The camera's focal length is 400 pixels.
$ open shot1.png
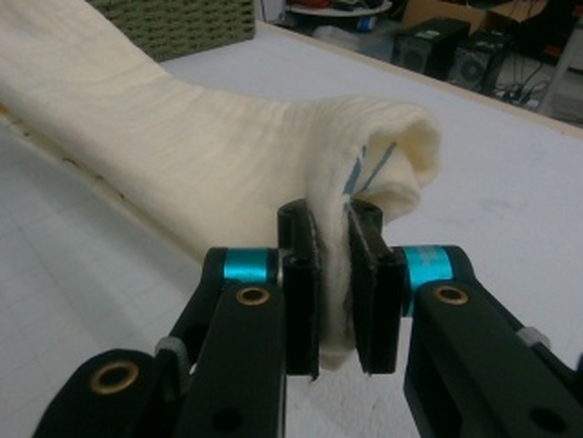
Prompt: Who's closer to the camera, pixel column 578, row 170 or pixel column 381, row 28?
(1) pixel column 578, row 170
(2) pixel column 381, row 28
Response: 1

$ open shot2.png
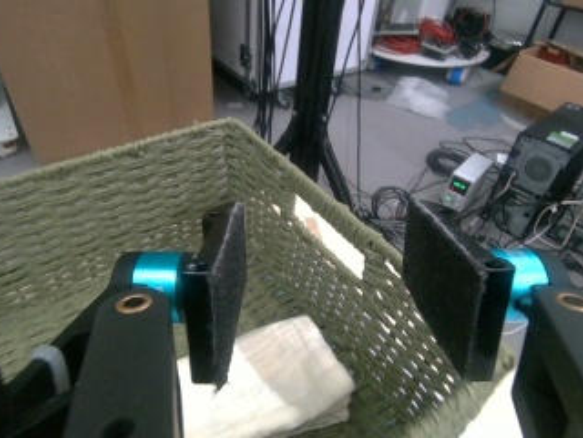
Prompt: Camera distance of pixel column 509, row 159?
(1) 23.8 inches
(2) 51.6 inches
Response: 2

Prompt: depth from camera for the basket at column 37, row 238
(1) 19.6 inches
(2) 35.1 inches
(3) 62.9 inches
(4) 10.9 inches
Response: 4

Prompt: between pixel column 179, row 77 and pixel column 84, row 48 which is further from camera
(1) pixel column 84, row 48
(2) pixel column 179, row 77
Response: 2

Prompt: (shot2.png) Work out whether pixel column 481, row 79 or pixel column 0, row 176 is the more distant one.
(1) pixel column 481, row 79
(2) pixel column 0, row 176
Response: 1

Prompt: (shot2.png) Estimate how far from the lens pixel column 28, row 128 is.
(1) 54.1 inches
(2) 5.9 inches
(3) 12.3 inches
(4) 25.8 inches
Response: 1

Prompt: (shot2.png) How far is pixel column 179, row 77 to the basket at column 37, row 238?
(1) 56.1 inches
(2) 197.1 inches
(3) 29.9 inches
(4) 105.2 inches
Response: 1

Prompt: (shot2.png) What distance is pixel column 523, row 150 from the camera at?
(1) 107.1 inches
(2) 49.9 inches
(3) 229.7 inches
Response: 2

